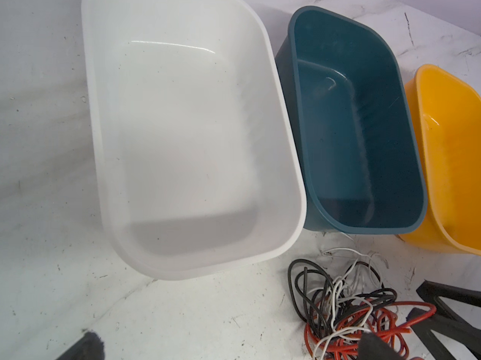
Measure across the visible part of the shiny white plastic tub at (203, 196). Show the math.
Actual size ≈ 16.3 cm
Edges: (92, 134), (286, 113)
Size in the image = √((286 − 92)² + (134 − 113)²) = 195 px
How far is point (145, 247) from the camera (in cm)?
22.9
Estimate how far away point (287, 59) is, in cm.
27.2
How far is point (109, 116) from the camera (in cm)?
23.6
